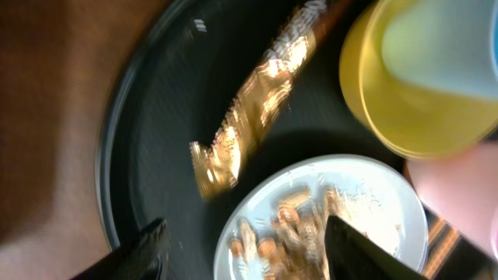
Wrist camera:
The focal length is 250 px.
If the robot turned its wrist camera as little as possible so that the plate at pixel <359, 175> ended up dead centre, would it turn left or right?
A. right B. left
A
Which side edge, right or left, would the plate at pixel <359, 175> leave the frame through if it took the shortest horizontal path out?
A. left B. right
B
